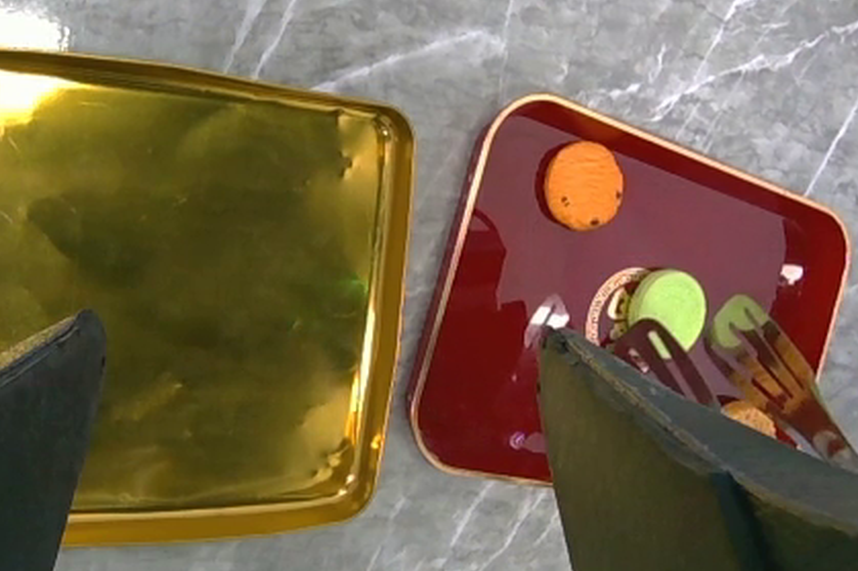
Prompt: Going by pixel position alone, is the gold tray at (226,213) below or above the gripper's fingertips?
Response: above

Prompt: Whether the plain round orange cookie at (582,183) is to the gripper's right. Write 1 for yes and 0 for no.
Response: 1

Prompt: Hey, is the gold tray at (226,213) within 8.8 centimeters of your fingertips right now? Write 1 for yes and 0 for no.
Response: 0

